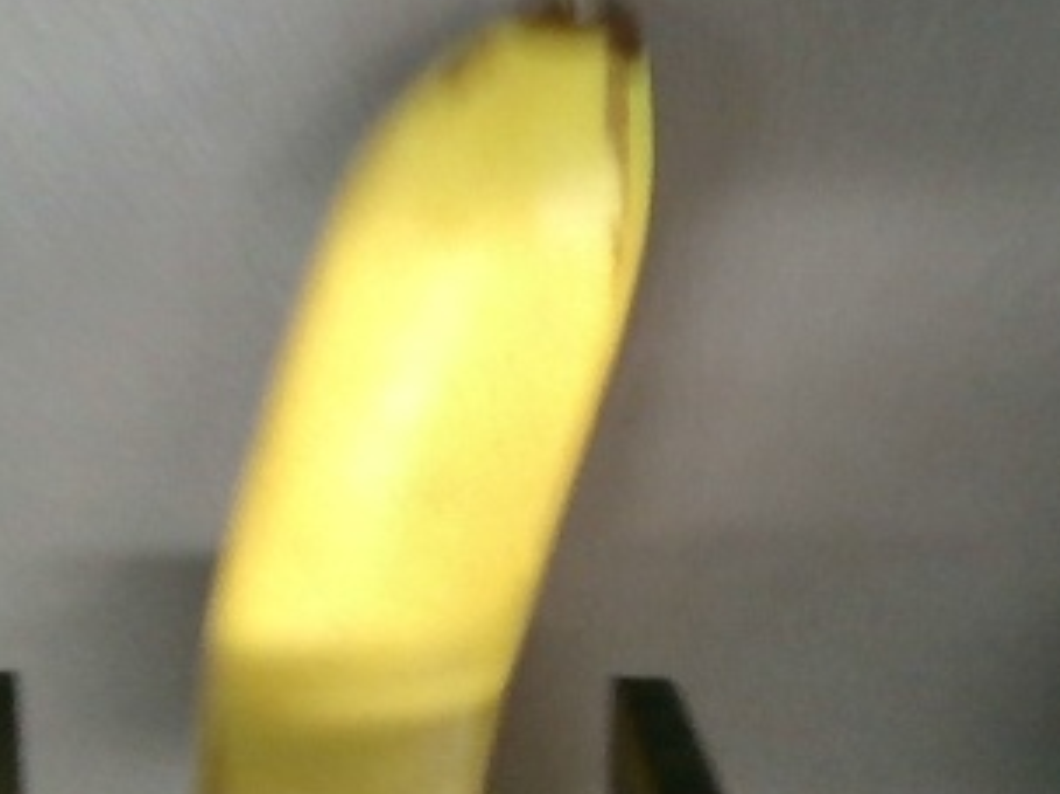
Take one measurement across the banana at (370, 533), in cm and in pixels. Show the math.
Real span ≈ 3.8 cm
Edge pixels: (233, 519), (546, 553)
Span in pixels = √((546 - 233)² + (553 - 519)²) = 315 px
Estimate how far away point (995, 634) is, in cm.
17.4
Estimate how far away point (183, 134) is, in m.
0.18
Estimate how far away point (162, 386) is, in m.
0.18
